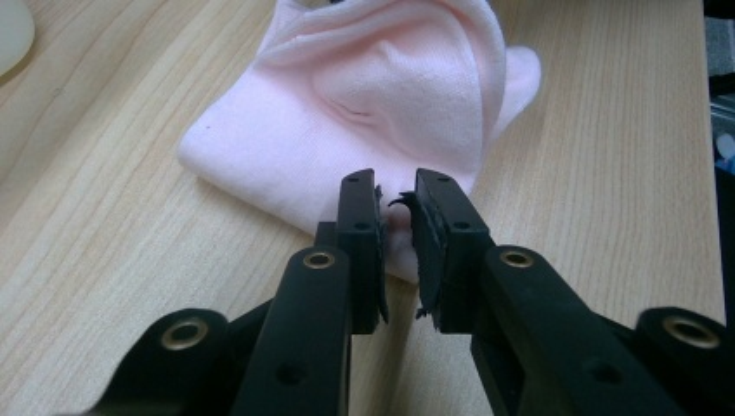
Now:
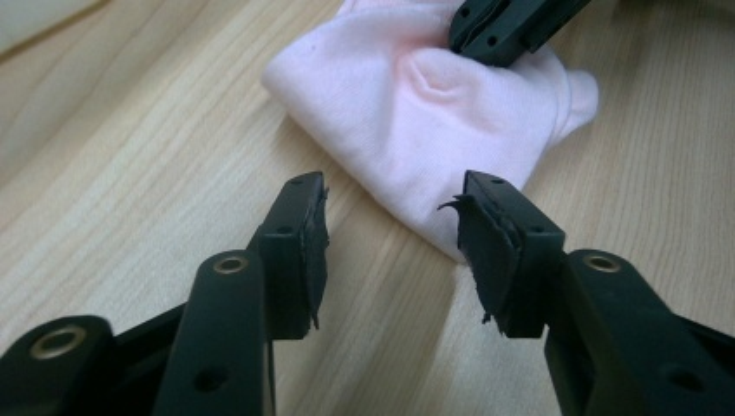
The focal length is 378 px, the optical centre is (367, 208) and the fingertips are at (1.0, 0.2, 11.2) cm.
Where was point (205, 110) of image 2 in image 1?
[135, 163]
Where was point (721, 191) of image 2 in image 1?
[674, 166]
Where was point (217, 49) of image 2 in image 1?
[143, 96]
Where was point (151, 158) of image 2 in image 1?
[83, 222]
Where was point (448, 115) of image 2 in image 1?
[377, 139]
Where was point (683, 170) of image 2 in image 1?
[634, 150]
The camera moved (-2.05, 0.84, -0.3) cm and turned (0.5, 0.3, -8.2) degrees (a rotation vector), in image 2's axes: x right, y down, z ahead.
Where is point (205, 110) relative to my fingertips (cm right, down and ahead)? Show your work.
In image 1: (135, 163)
Lens distortion: small
With the camera's turn undone = (135, 163) rotated by (-0.5, -0.3, 8.2) degrees = (141, 133)
Disparity in x = 141 - 205 = -64 px
Pixels from centre = 141 - 367 = -226 px
Depth = (focal length · move right - pixels from centre · move ahead) / disparity = (378 · (-2.05) - (-226) · (-0.3)) / (-64) = (-774.9 - 67.8) / (-64) = -842.7 / (-64) = 13.2 cm
Right of the camera = (x - centre x) · depth / focal length = (205 - 367) · 13.2 / 378 = -5.7 cm
Down from the camera = (y - centre y) · depth / focal length = (110 - 208) · 13.2 / 378 = -3.4 cm
Offset = (right, down, depth) - fingertips = (-5.7, -3.4, 13.2) - (1.0, 0.2, 11.2) = (-6.7, -3.6, 2.0) cm
Would the fingertips close on that exact spot? no
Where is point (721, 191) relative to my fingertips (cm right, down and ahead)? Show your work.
In image 1: (674, 166)
Lens distortion: small
With the camera's turn undone = (674, 166) rotated by (-0.5, -0.3, 8.2) degrees = (673, 213)
Disparity in x = 673 - 721 = -48 px
Pixels from centre = 673 - 367 = 306 px
Depth = (focal length · move right - pixels from centre · move ahead) / disparity = (378 · (-2.05) - 306 · (-0.3)) / (-48) = (-774.9 - (-91.8)) / (-48) = -683.1 / (-48) = 14.2 cm
Right of the camera ≈ 13.5 cm
Down from the camera ≈ -0.6 cm
Offset = (right, down, depth) - fingertips = (13.5, -0.6, 14.2) - (1.0, 0.2, 11.2) = (12.5, -0.8, 3.0) cm
Would the fingertips close on that exact spot? no
